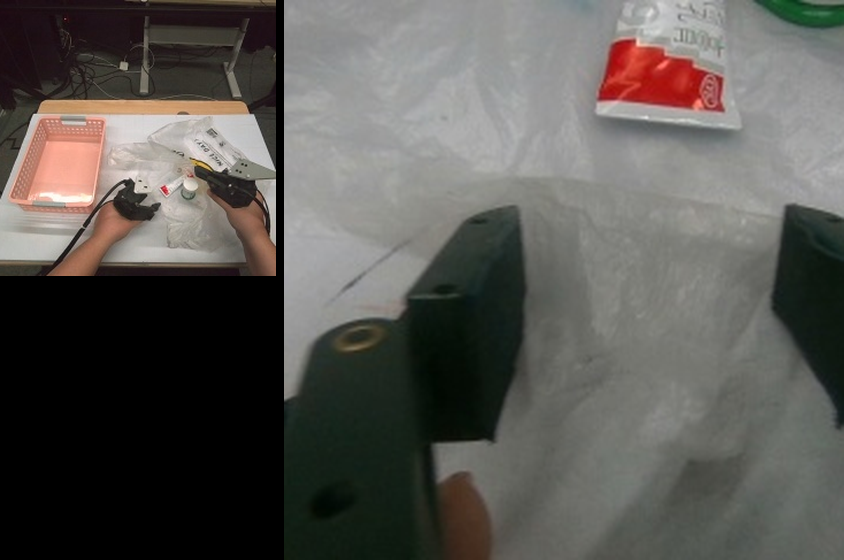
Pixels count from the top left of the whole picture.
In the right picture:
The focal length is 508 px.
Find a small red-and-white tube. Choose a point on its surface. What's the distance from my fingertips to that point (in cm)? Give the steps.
Where the fingertips would meet: pixel (647, 258), depth ≈ 10.8 cm
Small red-and-white tube: pixel (667, 71), depth ≈ 11.6 cm
Ahead = object depth - fingertip depth = 11.6 - 10.8 = 0.8 cm
Right of the fingertips ≈ 0.5 cm
Down from the fingertips ≈ -4.4 cm
Distance = sqrt(ahead^2 + right^2 + down^2) = sqrt(0.8^2 + 0.5^2 + (-4.4)^2) = 4.5 cm
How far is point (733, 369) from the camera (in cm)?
9.9
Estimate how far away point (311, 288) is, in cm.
10.4
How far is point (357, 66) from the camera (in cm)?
12.5
